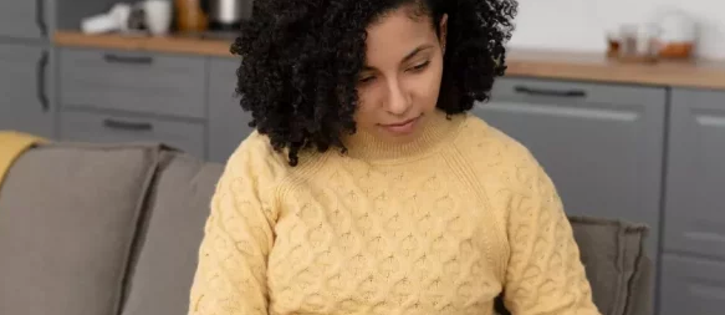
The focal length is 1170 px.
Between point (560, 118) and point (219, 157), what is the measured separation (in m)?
1.12

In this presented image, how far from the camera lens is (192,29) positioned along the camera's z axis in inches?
161

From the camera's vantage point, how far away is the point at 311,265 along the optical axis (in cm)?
149

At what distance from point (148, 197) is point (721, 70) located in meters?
1.62

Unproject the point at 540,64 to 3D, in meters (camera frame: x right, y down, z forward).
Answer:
(0.48, -0.25, 3.16)

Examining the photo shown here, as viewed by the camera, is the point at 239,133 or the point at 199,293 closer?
the point at 199,293

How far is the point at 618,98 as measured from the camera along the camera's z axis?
3064 millimetres

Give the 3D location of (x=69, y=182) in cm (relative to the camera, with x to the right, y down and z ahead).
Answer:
(-51, 4, 205)

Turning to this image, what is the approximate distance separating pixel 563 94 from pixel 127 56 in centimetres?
148

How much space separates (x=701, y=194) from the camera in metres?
3.02

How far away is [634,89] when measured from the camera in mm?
3036

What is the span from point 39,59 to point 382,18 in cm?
278

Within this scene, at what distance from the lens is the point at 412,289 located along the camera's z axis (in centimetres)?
149

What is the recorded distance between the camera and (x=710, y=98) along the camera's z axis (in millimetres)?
2957

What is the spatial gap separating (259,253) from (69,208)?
64 cm

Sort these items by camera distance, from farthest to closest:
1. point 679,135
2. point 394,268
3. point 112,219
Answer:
point 679,135
point 112,219
point 394,268

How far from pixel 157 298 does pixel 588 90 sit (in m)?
1.61

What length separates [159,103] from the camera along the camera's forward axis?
3.80 m

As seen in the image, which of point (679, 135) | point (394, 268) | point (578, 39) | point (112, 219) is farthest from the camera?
point (578, 39)

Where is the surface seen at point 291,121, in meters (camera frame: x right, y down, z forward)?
(-0.09, -0.05, 1.53)

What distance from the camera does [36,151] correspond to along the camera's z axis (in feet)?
7.07

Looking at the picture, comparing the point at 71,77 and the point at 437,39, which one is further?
the point at 71,77
